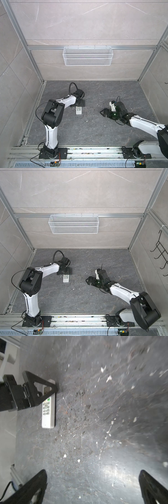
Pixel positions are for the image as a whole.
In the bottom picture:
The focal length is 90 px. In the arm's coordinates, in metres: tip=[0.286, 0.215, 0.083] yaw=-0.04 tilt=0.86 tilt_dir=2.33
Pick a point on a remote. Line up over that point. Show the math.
Remote: at (48, 411)
Going straight down, the gripper lands at: (121, 457)
Offset right in the image ≈ -0.205 m
Offset up in the image ≈ 0.089 m
Image right, in the arm's axes = (cos(yaw), sin(yaw)) = (cos(-0.04), sin(-0.04)) = (0.999, -0.040)
Image up, in the arm's axes = (-sin(yaw), cos(yaw)) = (0.040, 0.999)
Move = offset right * image right + offset up * image up = -0.205 * (0.999, -0.040) + 0.089 * (0.040, 0.999) = (-0.201, 0.097) m
Goal = tip + move = (0.286, 0.215) + (-0.201, 0.097) = (0.085, 0.312) m
Length of the move = sqrt((-0.201)^2 + 0.097^2) = 0.223 m
Already lined up (within 0.02 m)? 0.223 >= 0.02, so no
